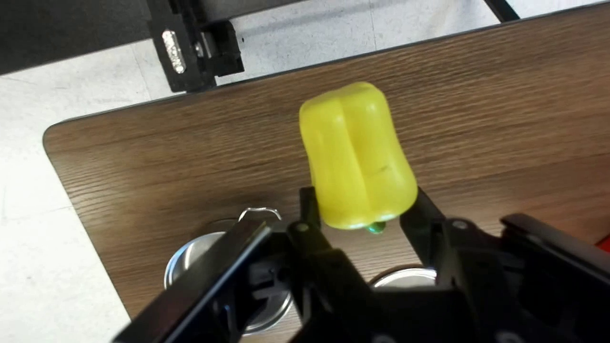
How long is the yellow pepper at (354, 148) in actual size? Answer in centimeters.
6.6 centimeters.
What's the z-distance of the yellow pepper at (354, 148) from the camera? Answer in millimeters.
148 millimeters.
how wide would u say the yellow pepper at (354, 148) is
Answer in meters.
0.041 meters.
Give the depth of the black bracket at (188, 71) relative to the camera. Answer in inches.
8.5 inches.
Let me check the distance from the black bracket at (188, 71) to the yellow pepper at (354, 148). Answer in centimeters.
12.7 centimeters.
